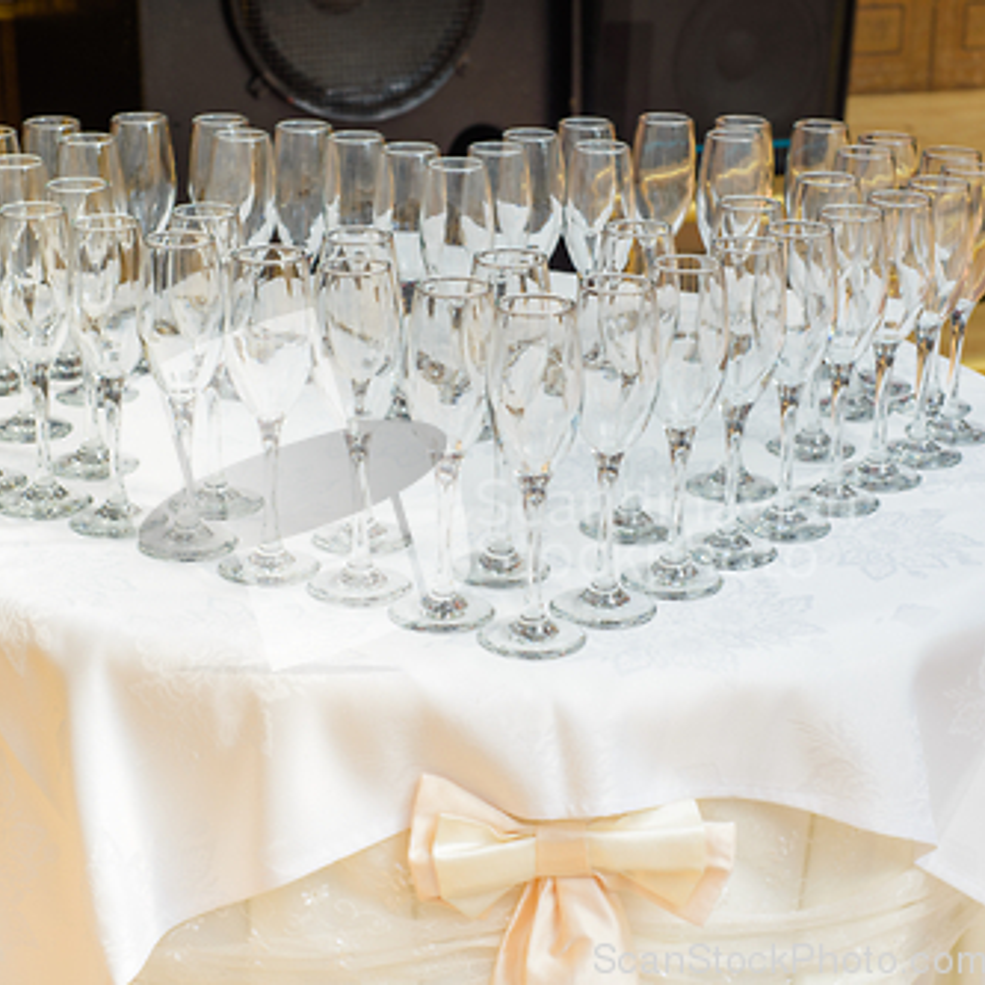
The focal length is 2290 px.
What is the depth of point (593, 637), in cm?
130.6
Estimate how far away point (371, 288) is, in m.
1.305
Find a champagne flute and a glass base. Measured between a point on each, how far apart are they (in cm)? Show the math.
Champagne flute: pixel (533, 448), depth: about 127.1 cm
Glass base: pixel (530, 637), depth: about 129.1 cm
Gap across the image: about 10.7 cm
Depth gap = 129.1 - 127.1 = 2.0 cm
Straight-line distance = sqrt(gap across the image^2 + depth gap^2) = sqrt(10.7^2 + 2.0^2) = 10.9 cm
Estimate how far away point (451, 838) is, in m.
1.273
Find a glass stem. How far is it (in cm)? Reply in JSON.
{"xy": [678, 483], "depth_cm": 138.1}
